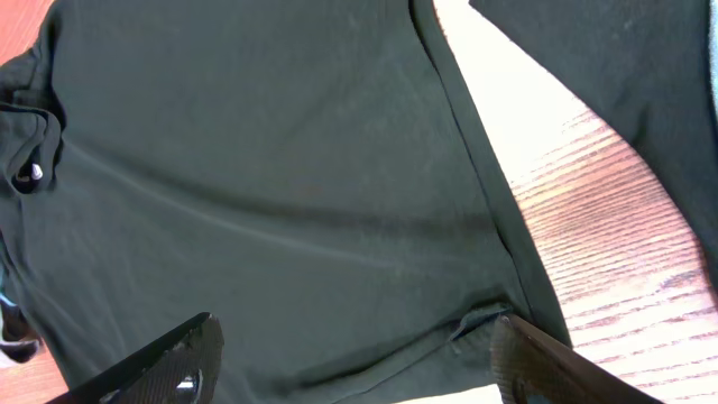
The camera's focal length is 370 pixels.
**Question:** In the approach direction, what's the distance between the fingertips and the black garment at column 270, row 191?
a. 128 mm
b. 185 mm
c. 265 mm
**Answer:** b.

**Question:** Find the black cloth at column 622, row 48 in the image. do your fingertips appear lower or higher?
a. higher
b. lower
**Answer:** b.

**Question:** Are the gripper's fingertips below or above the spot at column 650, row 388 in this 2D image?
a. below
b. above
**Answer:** b.

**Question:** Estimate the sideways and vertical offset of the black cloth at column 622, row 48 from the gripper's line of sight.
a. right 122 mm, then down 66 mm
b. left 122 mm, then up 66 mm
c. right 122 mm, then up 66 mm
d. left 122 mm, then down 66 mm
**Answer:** c.

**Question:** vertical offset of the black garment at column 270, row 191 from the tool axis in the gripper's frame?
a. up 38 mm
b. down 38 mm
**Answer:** b.

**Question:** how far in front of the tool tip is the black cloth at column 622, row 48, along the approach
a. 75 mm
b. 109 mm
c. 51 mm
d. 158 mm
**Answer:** b.

